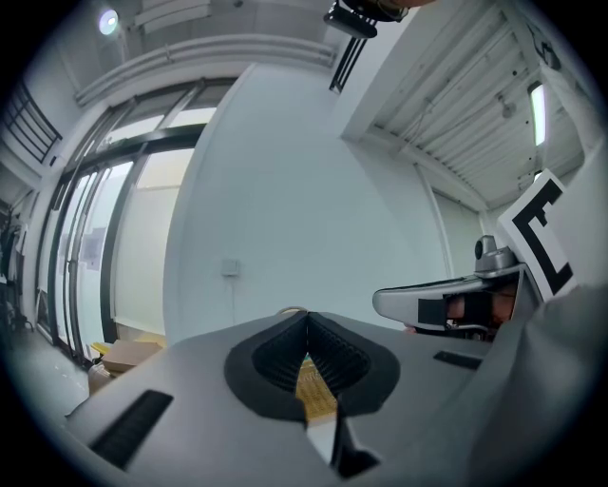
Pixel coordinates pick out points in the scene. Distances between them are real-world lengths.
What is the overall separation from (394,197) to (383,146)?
2.174 feet

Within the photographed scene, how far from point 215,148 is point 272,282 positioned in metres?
0.990

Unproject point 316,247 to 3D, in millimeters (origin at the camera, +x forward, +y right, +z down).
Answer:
(817, 58, 36)

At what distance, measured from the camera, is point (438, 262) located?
1134 mm

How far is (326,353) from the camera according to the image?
0.264 feet

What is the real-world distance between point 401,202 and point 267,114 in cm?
145.8

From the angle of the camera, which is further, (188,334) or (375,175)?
(375,175)

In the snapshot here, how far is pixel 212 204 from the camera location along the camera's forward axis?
0.722m

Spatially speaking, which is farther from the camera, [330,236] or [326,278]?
[330,236]

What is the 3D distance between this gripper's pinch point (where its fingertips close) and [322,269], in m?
0.696

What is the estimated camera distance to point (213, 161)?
786 millimetres

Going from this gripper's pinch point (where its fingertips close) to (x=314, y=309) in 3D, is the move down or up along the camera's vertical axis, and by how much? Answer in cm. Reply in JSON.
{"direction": "down", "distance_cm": 31.1}

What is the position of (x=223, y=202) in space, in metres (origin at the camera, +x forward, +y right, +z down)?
(0.743, -0.476, -0.226)

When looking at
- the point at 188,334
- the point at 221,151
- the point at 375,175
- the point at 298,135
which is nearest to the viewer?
the point at 188,334

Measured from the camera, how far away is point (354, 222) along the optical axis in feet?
3.072

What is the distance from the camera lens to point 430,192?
4.547ft

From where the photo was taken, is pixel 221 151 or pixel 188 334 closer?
pixel 188 334

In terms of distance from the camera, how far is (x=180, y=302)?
0.554 m

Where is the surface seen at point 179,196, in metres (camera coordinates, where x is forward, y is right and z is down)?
(0.660, -0.749, -0.265)

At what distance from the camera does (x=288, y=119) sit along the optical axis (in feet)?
3.486

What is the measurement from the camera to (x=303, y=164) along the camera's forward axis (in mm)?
954

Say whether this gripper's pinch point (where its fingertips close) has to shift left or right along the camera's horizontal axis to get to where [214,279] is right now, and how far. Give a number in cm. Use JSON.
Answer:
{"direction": "left", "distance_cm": 47.1}

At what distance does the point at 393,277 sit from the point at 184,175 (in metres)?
1.553

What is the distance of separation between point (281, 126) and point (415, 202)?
57.48 inches

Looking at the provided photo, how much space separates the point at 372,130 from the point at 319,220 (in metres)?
1.236

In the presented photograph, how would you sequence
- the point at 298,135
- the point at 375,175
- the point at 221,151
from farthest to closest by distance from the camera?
the point at 375,175, the point at 298,135, the point at 221,151

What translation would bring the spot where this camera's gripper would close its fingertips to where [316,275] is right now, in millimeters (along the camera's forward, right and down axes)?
(666, 48, 133)
